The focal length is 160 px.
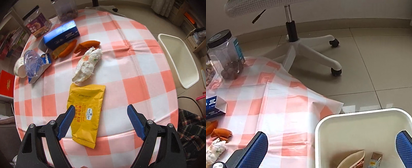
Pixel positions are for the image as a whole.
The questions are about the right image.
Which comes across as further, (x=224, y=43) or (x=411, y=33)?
(x=411, y=33)

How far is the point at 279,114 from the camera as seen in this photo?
384 mm

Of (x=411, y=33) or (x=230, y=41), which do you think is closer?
(x=230, y=41)

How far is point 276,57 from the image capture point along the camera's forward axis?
923mm

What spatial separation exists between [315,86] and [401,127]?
0.533 m

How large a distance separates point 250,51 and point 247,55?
0.064m

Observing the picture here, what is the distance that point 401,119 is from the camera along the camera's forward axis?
0.324 m

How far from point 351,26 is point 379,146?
1121mm

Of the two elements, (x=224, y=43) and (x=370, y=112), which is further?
(x=224, y=43)

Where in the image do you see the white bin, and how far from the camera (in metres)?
(410, 122), 0.299 metres

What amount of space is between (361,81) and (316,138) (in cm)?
55.9

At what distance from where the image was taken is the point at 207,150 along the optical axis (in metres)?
0.308

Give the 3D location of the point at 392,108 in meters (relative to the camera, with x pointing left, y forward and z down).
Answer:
(-0.195, 0.332, 0.058)

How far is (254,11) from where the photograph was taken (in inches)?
19.71

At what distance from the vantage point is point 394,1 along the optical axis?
1.090 meters

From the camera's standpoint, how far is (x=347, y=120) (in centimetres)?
35.1

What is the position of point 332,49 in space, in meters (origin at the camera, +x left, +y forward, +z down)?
(-0.161, 1.068, -0.242)

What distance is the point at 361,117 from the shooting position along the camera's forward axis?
13.62 inches
